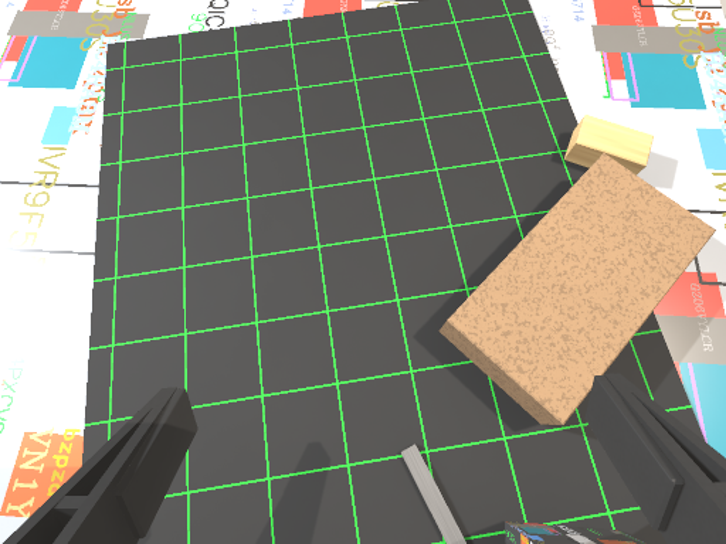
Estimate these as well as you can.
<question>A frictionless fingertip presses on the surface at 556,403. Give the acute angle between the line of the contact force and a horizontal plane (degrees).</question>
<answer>~89°</answer>
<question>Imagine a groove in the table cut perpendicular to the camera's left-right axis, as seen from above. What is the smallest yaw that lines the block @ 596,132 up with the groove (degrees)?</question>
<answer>~63°</answer>
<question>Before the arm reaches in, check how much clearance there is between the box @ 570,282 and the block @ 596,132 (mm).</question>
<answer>~9 millimetres</answer>
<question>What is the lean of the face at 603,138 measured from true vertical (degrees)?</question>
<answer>~90°</answer>
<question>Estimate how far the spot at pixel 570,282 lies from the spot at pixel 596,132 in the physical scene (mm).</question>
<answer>~103 millimetres</answer>
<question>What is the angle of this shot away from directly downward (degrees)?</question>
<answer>~19°</answer>
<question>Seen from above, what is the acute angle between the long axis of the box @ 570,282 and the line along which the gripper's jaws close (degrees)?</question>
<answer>~44°</answer>
